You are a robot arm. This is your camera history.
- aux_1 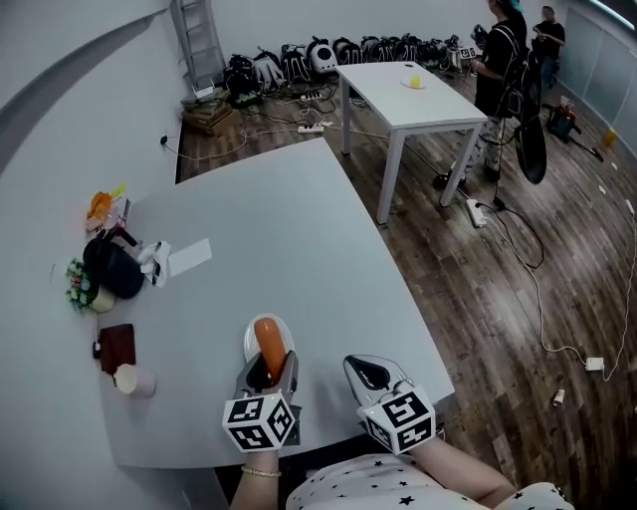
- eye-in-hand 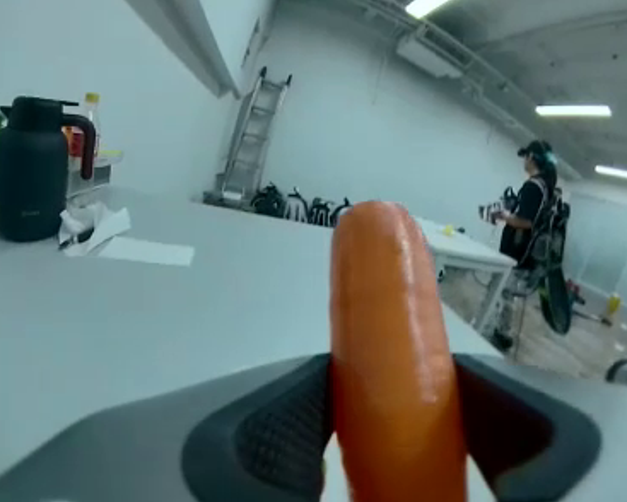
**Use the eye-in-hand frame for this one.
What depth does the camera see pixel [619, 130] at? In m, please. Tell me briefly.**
Pixel [619, 130] is at a depth of 2.32 m.

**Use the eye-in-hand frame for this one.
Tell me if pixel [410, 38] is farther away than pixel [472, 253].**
Yes.

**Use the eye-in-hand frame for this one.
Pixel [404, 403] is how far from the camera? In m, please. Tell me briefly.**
Measured from the camera, pixel [404, 403] is 0.07 m away.

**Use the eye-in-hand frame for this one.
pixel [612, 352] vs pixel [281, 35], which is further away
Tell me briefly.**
Seen from the camera, of pixel [612, 352] and pixel [281, 35] the further one is pixel [281, 35].

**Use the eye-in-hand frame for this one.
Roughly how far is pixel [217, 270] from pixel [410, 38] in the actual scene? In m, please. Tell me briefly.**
The vector from pixel [217, 270] to pixel [410, 38] has a length of 3.57 m.

